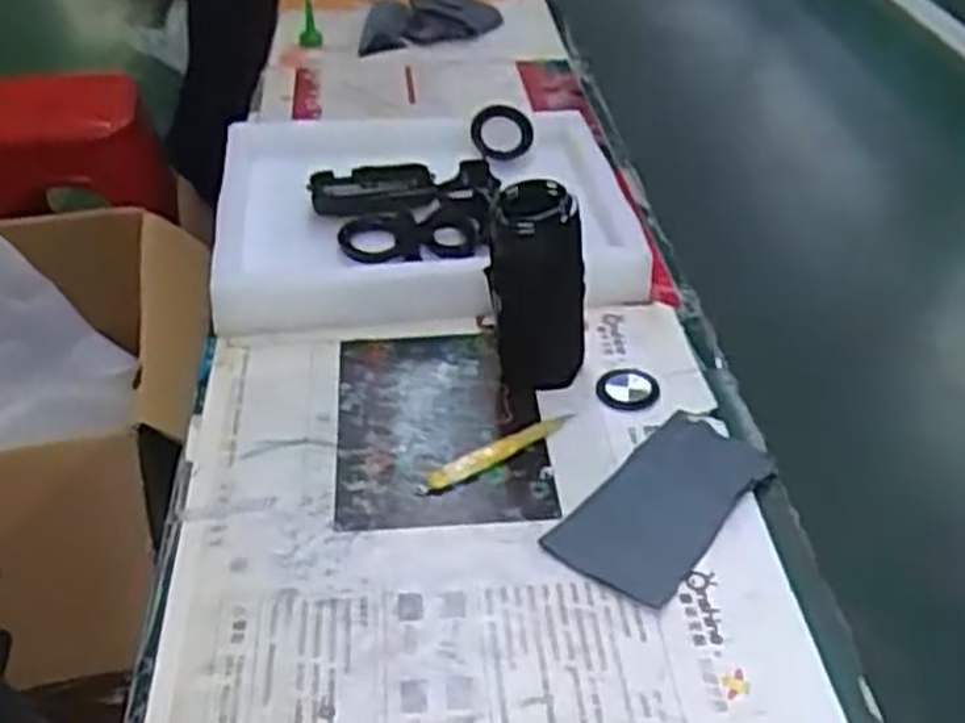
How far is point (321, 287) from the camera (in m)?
0.882
